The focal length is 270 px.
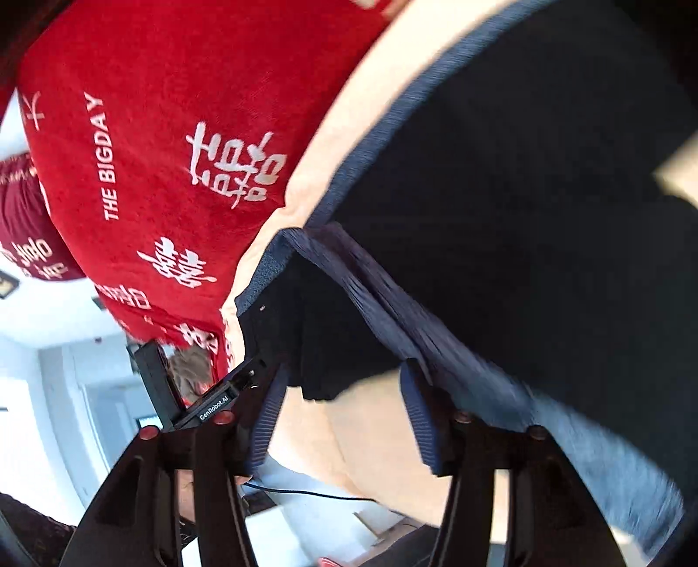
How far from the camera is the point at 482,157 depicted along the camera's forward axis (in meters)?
0.12

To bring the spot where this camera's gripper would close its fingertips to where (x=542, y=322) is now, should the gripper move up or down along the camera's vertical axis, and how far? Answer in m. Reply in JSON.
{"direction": "up", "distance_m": 0.024}

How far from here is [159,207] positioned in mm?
368

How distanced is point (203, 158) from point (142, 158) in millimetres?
120

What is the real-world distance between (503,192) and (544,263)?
4.5 cm

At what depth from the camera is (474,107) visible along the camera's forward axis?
4.68 inches

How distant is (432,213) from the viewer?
0.16 m

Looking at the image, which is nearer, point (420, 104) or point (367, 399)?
point (420, 104)

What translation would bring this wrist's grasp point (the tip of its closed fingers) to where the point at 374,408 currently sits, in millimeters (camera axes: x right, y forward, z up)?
(28, 96, -63)

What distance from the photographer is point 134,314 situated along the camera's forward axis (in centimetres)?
90.6

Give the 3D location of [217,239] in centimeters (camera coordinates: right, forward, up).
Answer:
(-22.8, 44.8, 10.7)

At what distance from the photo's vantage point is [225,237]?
0.45 m

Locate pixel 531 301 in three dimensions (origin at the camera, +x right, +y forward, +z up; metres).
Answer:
(0.098, 0.114, -0.002)

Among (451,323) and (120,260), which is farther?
(120,260)

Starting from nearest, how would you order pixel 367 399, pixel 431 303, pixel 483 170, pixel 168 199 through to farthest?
pixel 483 170 → pixel 431 303 → pixel 367 399 → pixel 168 199

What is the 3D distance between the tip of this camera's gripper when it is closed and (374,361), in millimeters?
89

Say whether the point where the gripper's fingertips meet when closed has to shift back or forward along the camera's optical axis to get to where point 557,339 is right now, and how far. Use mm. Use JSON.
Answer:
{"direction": "back", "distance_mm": 27}

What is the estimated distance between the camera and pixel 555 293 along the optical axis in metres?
0.10

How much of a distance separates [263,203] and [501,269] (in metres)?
0.35

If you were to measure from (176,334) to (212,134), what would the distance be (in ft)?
3.88

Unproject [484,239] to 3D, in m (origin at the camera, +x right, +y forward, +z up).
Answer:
(0.080, 0.133, 0.033)

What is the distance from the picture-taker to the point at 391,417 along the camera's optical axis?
0.21 m

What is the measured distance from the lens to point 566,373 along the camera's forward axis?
0.10 m

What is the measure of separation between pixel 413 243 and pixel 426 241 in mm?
10

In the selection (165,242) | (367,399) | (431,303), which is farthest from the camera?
(165,242)

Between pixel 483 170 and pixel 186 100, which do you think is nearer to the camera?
pixel 483 170
